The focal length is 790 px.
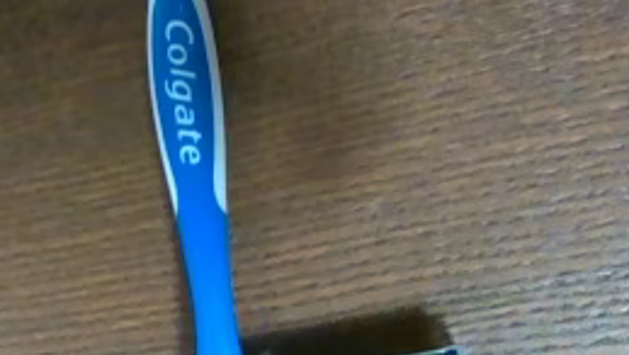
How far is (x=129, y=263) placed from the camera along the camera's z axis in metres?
0.16

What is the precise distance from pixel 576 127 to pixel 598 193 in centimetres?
1.3

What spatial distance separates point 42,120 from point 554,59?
10.1 centimetres

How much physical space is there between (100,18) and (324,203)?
0.189 feet

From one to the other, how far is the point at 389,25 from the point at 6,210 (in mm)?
87

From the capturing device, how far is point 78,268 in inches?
6.45

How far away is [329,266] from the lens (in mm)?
161

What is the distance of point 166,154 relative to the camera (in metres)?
0.15

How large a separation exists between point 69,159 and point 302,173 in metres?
0.05

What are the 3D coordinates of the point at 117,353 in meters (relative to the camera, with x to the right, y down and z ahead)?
(-0.043, 0.038, 0.166)

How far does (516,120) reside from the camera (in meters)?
0.16

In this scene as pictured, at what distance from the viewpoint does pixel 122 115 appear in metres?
0.16

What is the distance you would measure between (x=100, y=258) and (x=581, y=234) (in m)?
0.10

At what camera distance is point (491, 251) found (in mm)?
159

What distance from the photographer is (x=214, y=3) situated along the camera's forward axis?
0.16 m

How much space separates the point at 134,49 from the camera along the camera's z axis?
158mm

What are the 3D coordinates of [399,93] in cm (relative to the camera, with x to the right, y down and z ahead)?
(1.6, -1.6, 15.6)

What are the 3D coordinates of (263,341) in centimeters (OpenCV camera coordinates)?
(-1.1, 3.5, 16.3)
